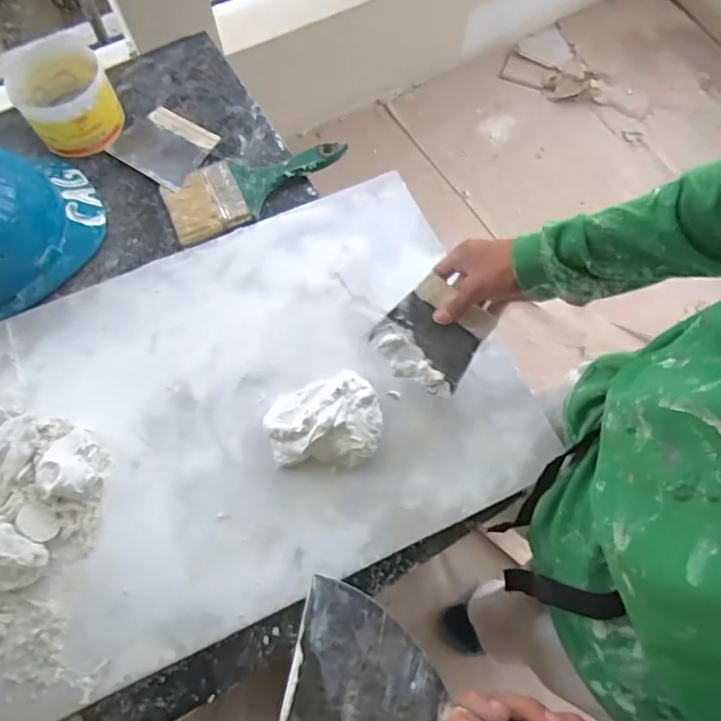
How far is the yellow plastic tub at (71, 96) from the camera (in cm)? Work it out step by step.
Edges: (36, 43), (96, 154)
Physical size across the line of sight ≈ 16.2 cm
Size in the image = √((96 - 36)² + (154 - 43)²) = 126 px
Focal length ≈ 550 px
Distance from the camera = focal length × physical size / size in the image = 550 × 16.2 / 126 = 70.7 cm
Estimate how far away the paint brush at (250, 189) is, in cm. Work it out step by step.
Edges: (170, 220), (347, 146)
Physical size across the line of sight ≈ 24.3 cm
Size in the image = √((347 - 170)² + (220 - 146)²) = 192 px
Distance from the camera = focal length × physical size / size in the image = 550 × 24.3 / 192 = 69.6 cm
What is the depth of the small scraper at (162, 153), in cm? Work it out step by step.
Edges: (126, 127), (196, 169)
Physical size across the line of sight ≈ 10.8 cm
Size in the image = √((196 - 126)² + (169 - 127)²) = 82 px
Distance from the camera = focal length × physical size / size in the image = 550 × 10.8 / 82 = 72.4 cm
